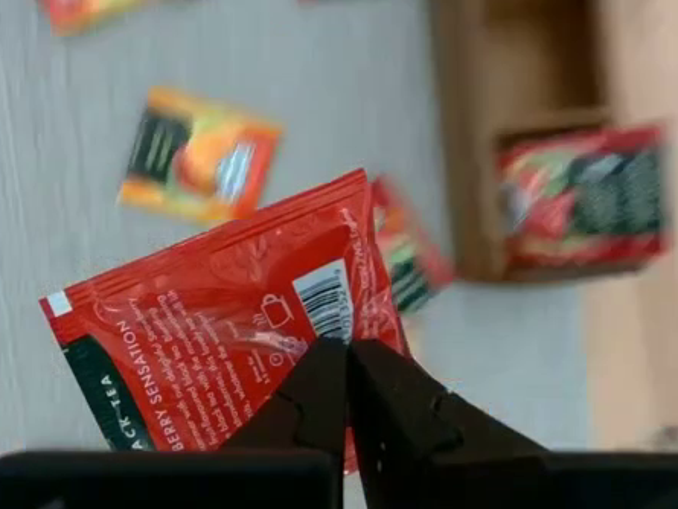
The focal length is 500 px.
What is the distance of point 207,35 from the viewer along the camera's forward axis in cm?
27.9

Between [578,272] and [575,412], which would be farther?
[575,412]

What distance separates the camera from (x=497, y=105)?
30.6cm

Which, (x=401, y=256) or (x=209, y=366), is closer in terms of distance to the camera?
(x=209, y=366)

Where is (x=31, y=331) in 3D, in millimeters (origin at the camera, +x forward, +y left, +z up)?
(262, 172, -43)

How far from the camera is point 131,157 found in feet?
0.890

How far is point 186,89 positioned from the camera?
27.7 cm

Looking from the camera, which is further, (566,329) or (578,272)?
(566,329)

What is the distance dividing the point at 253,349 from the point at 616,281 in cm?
28.6

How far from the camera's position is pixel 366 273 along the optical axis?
113mm

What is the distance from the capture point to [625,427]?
0.325 m

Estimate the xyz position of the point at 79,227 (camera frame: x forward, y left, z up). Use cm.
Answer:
(26.7, 14.5, 1.5)

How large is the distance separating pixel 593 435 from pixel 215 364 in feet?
0.969

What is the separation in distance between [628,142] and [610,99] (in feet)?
0.107

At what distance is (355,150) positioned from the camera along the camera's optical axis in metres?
0.294

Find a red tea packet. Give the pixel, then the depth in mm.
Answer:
[220,339], 110 mm

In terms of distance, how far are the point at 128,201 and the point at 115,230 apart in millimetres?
18

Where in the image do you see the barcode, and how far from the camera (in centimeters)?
[317, 311], 11.2 centimeters

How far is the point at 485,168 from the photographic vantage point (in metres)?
0.257
